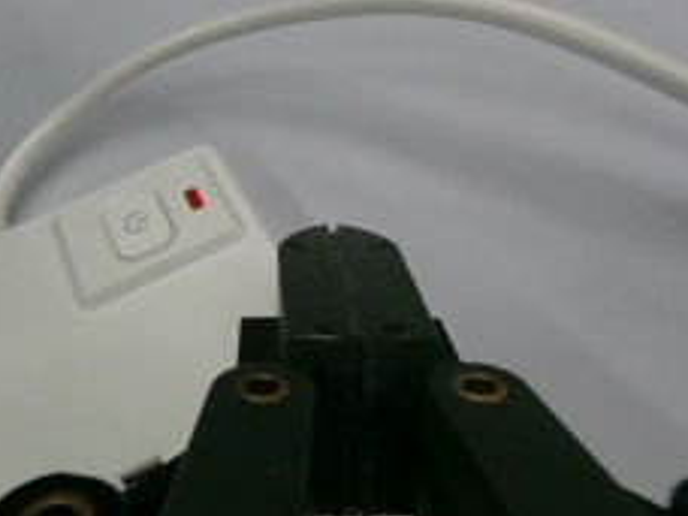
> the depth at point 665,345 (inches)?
5.8 inches.
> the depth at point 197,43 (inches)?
7.2 inches.
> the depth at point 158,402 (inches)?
4.7 inches.
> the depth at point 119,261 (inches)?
5.4 inches.
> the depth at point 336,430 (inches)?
3.0 inches.
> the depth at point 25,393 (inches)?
4.8 inches.
